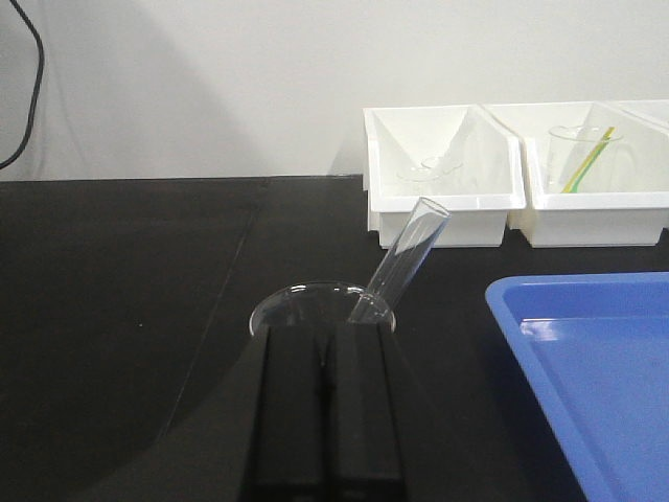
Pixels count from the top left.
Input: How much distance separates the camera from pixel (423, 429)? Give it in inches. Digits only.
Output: 3.1
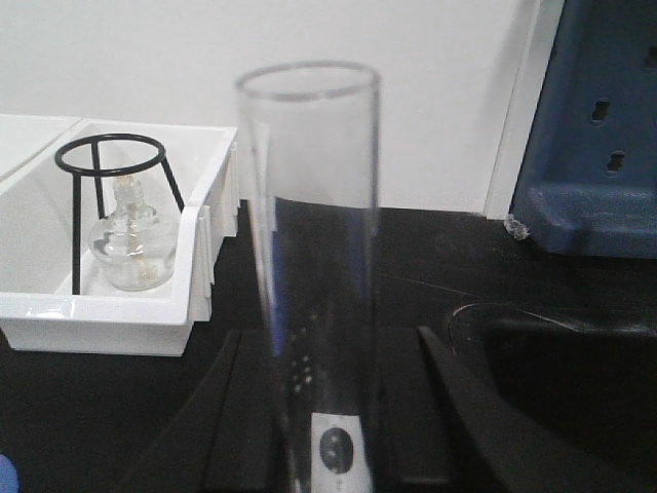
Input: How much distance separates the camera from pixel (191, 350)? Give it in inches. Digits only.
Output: 15.6
